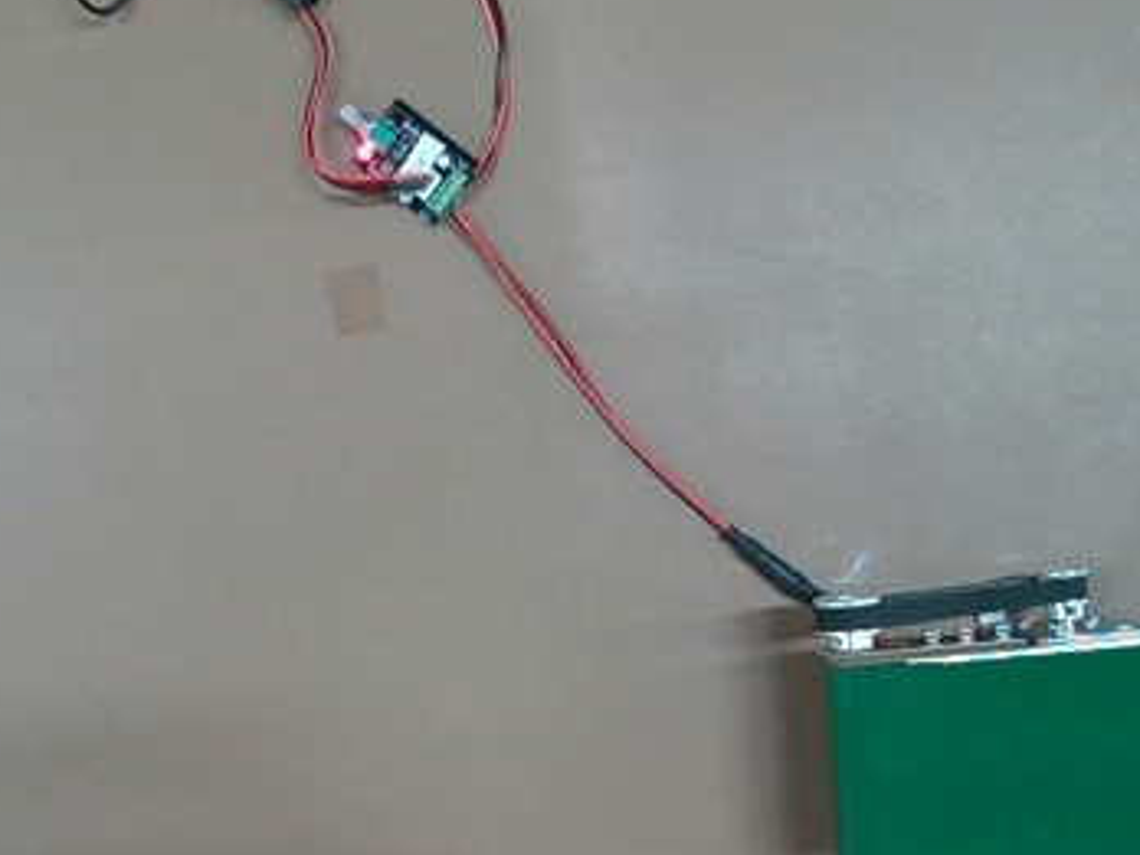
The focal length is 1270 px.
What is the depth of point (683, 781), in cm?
59.8
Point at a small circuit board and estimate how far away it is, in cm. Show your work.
Position in the image: (394, 145)
Edge pixels: (347, 109), (460, 198)
Span in the image = sqrt((460 - 347)**2 + (198 - 109)**2) = 144 px
Actual span ~ 6.5 cm
Distance = focal length * actual span / span in the image = 1270 * 6.5 / 144 = 57.3 cm
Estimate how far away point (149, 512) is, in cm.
59.7
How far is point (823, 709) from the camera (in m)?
0.59
